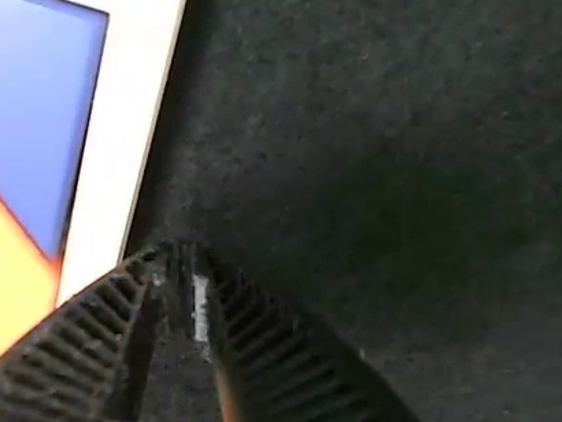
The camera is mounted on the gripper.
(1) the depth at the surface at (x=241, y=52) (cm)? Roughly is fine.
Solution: 11
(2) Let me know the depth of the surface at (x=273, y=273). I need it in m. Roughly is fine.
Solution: 0.14
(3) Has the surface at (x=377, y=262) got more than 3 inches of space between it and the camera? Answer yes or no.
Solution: yes
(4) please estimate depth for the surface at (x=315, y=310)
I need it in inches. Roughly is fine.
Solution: 6
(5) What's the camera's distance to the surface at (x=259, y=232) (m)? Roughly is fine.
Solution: 0.13
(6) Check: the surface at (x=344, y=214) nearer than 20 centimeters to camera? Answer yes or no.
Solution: yes
